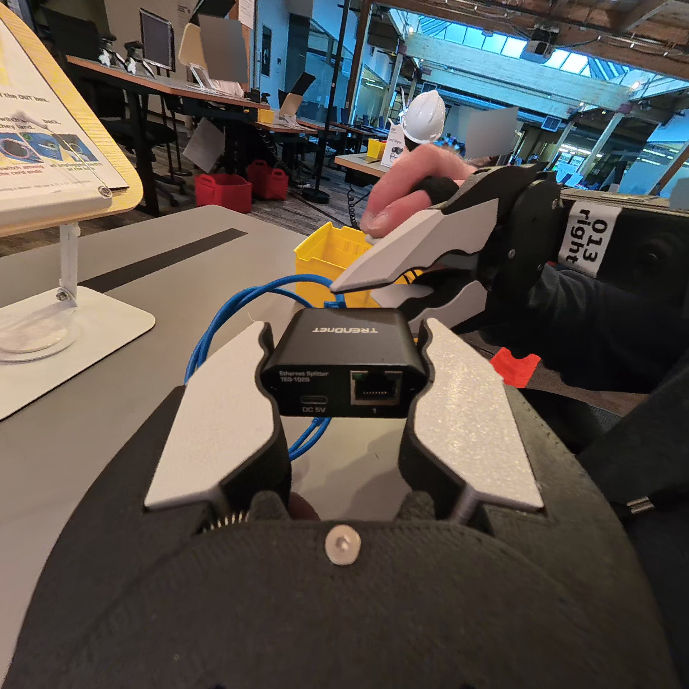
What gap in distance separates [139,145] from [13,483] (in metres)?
2.603

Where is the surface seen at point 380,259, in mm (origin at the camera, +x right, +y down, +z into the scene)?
(17, -41, 138)

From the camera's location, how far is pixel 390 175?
174 mm

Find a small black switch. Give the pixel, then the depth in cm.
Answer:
(343, 357), 9.3 cm

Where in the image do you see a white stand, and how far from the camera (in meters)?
(93, 335), 0.385 meters

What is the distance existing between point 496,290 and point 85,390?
1.395 ft

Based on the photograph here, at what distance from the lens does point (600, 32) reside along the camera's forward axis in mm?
4642

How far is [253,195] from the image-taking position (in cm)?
336.3

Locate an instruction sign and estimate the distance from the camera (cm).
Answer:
(56, 149), 30.9 cm

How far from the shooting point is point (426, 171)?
177 mm

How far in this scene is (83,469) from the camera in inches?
10.55

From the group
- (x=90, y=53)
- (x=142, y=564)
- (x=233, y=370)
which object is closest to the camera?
(x=142, y=564)

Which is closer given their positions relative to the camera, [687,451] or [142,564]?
[142,564]

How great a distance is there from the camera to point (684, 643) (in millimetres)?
171

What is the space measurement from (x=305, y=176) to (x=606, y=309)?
4.731 m

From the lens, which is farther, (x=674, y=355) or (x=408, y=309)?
(x=674, y=355)

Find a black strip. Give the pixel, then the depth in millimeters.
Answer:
[164,257], 579 millimeters

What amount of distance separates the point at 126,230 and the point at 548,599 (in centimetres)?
82.4

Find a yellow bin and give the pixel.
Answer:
(324,257)

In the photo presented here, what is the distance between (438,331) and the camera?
0.372 ft

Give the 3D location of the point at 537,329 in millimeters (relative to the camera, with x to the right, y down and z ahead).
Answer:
(211, -17, 316)

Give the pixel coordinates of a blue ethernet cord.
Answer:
(223, 320)

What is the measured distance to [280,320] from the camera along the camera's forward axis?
50.8cm
